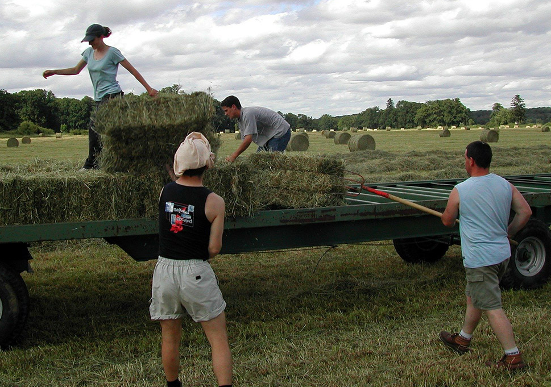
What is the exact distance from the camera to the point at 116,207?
16.1 ft

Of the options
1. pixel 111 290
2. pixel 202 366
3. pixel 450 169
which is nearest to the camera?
pixel 202 366

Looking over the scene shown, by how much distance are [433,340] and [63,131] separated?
222 ft

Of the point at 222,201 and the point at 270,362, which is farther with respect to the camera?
the point at 270,362

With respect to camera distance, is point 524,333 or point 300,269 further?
point 300,269

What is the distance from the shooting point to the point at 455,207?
4384 mm

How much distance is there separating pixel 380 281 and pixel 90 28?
4.02 metres

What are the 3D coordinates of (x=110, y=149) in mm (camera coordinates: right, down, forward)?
(-1323, -351, 4987)

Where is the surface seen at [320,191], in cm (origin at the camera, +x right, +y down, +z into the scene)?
(40, -2, 554)

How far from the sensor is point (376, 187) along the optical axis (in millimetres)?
7728

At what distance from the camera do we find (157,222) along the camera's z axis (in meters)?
4.89

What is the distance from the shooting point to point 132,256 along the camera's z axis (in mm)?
5197

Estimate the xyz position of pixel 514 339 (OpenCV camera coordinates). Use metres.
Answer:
(1.83, 1.12, 4.76)

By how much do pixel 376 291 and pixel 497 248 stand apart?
2267 millimetres

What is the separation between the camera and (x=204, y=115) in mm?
5176

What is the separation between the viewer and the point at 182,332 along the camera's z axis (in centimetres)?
518

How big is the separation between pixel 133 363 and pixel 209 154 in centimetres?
180

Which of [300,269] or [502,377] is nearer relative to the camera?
[502,377]

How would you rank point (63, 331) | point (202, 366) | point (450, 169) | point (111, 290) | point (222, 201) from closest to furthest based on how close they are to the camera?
point (222, 201)
point (202, 366)
point (63, 331)
point (111, 290)
point (450, 169)

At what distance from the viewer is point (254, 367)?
170 inches

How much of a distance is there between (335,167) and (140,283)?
2.69 m

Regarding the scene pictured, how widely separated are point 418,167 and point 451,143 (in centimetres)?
1725

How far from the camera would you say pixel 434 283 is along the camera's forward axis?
673 centimetres
